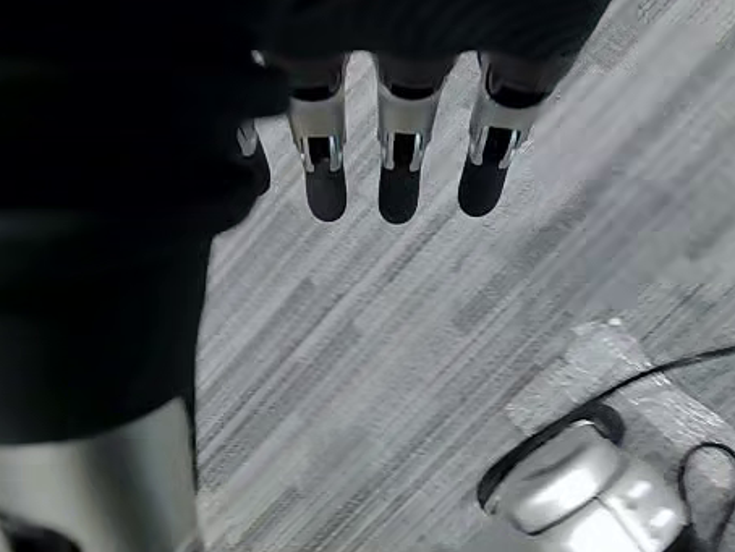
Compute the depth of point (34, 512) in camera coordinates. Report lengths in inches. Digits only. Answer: 2.3
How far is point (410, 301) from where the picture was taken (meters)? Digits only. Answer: 0.666
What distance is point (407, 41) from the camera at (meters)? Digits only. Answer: 0.067
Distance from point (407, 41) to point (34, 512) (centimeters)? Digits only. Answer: 7.7
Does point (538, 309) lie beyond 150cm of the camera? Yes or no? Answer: no
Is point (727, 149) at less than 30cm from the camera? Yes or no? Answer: no
